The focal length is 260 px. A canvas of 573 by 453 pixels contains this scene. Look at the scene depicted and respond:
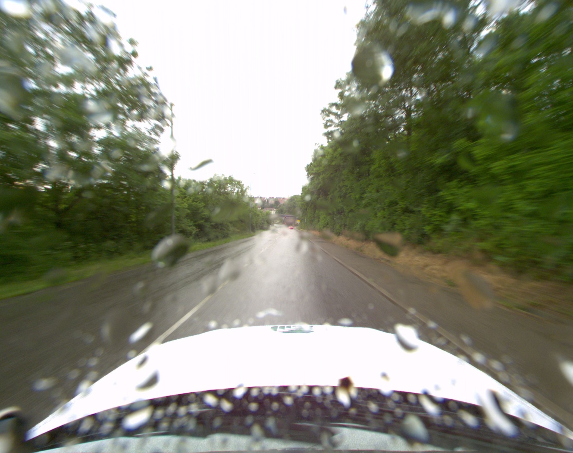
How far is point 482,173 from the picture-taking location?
7.88 metres

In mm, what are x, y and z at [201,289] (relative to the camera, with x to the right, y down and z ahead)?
(-2103, 1530, 6567)

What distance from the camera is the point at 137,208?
538 inches

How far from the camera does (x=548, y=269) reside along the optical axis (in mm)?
5301

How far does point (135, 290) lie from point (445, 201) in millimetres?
9570

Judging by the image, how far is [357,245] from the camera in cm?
1813

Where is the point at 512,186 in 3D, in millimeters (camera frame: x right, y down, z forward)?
(5408, -946, 6258)

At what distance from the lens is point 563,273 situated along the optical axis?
4955 mm

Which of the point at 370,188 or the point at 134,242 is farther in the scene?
the point at 370,188

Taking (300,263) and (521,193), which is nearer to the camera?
(521,193)

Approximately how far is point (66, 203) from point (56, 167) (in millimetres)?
3531

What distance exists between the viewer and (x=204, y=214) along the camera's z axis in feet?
71.6

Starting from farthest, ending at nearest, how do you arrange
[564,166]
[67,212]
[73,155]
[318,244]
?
1. [318,244]
2. [67,212]
3. [73,155]
4. [564,166]

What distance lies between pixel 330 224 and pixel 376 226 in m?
16.8

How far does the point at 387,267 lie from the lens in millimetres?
9791

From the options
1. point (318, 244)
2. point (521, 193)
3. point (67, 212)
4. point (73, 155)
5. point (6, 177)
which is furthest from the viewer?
point (318, 244)

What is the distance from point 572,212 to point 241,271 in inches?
317

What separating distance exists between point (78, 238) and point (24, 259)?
3638 millimetres

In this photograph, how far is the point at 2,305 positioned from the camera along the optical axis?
17.4 feet

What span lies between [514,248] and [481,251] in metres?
1.23

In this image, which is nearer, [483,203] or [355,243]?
[483,203]

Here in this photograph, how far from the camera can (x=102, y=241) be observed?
11900 millimetres

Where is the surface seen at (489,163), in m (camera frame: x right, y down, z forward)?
(5.77, -1.77, 7.42)
